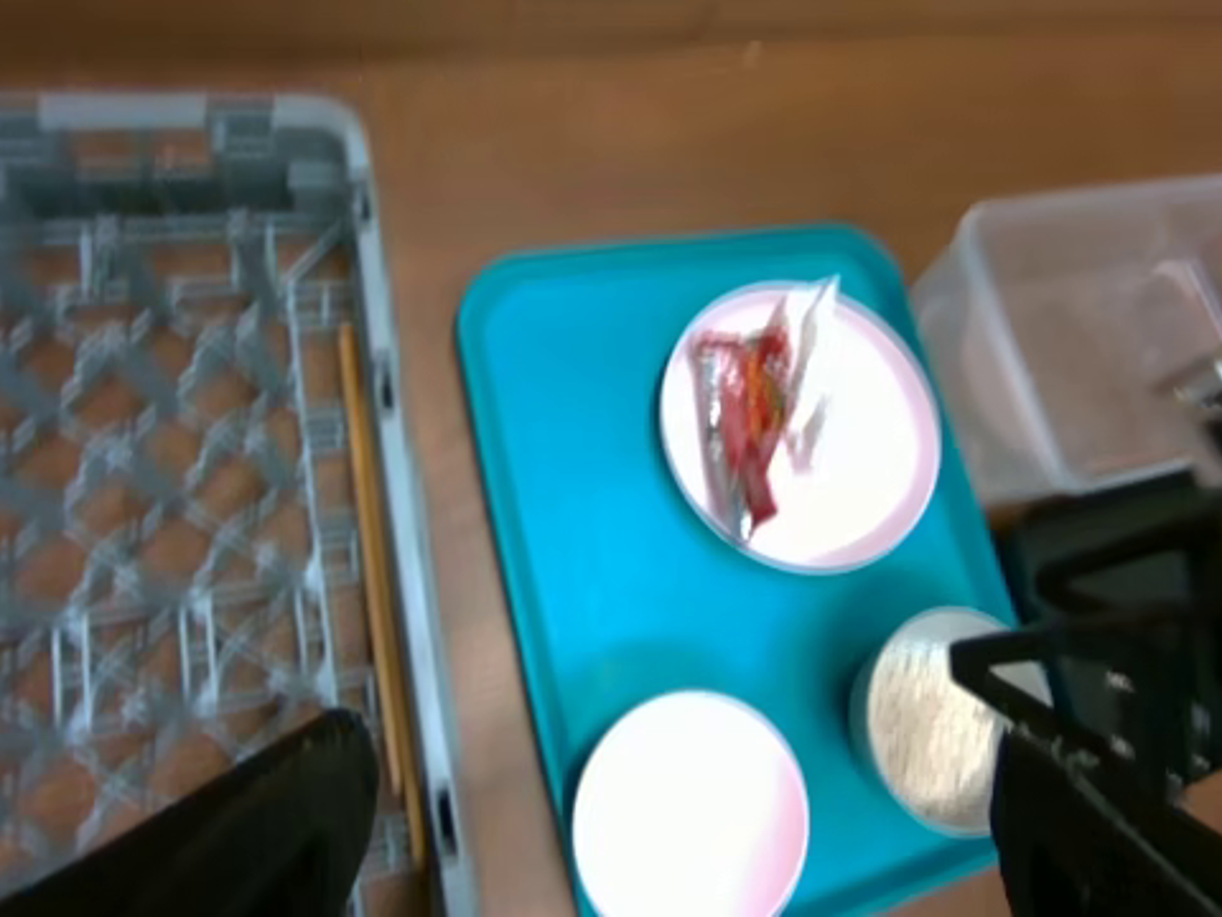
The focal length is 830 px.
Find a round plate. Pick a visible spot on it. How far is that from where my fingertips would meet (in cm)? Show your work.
Where the fingertips would meet: at (679, 753), depth ~ 9.5 cm
Round plate: at (693, 801), depth ~ 43.0 cm
Forward = object depth - fingertip depth = 43.0 - 9.5 = 33.5 cm
Right of the fingertips ~ 0.4 cm
Down from the fingertips ~ 14.4 cm
Straight-line distance = sqrt(forward**2 + right**2 + down**2) = sqrt(33.5**2 + 0.4**2 + 14.4**2) = 36.5 cm
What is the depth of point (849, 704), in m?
0.49
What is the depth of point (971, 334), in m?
0.51
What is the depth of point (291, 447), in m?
0.43
